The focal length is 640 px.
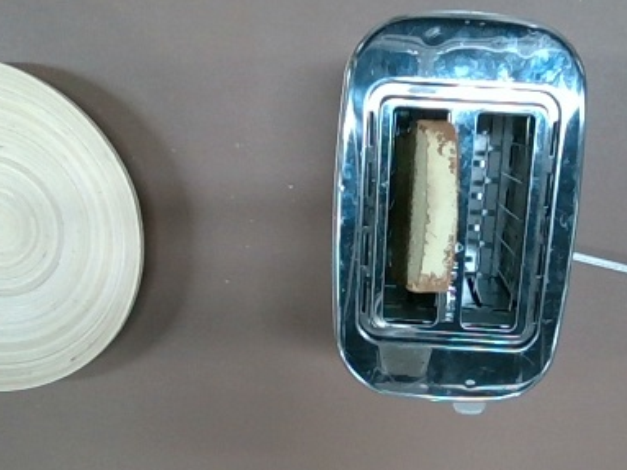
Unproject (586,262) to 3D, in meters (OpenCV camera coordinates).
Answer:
(0.253, 0.025, 0.558)

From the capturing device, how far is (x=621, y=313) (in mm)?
563

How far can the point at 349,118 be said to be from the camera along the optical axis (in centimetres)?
40.0

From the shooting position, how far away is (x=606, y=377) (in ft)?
1.889

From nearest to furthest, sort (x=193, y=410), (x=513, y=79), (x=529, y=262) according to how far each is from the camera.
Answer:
(x=513, y=79) < (x=529, y=262) < (x=193, y=410)

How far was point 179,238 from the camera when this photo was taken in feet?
2.037

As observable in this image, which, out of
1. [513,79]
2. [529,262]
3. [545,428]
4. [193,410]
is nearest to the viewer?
[513,79]

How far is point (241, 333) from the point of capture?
0.627 m

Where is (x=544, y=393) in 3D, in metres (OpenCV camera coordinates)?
(0.225, 0.155, 0.588)

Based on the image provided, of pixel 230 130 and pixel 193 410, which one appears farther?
pixel 193 410

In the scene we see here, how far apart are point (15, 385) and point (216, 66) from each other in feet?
1.157

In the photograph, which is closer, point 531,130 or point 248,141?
point 531,130

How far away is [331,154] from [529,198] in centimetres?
22.9

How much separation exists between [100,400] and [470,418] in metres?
0.373

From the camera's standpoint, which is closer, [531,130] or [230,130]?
[531,130]

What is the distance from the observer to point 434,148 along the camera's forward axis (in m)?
0.358

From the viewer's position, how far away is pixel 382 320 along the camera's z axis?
0.419m

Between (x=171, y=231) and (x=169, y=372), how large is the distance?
142mm

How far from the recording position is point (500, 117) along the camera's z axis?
0.449m

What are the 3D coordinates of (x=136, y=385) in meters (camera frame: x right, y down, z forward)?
(-0.175, 0.152, 0.654)

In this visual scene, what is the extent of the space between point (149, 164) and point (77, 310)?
0.151 m

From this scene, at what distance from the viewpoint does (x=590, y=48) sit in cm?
53.1

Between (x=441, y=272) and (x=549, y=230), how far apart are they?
0.086 metres
